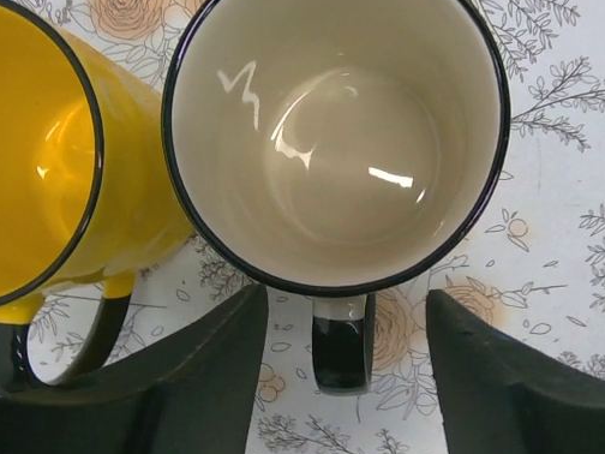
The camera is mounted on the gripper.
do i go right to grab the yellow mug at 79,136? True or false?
False.
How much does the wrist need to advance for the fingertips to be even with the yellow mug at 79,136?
8.4 centimetres.
